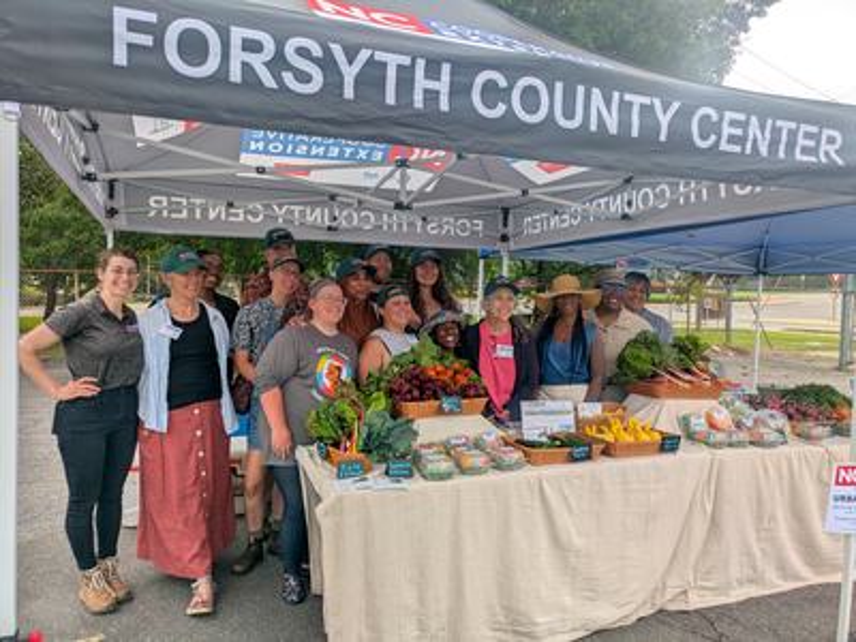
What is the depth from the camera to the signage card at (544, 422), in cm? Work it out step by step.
Edge pixels: (520, 420), (576, 420)
Real size across the line of sight ≈ 25.9 cm
Apparent size = 576 − 520 = 56 px
Focal length ≈ 620 px
Distance from the camera = focal length × real size / apparent size = 620 × 25.9 / 56 = 286.8 cm
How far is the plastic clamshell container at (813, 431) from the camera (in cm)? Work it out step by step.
Edge pixels: (790, 429), (831, 433)
Real size across the line of sight ≈ 21.6 cm
Apparent size = √((831 − 790)² + (433 − 429)²) = 41 px
Distance from the camera = focal length × real size / apparent size = 620 × 21.6 / 41 = 326.6 cm
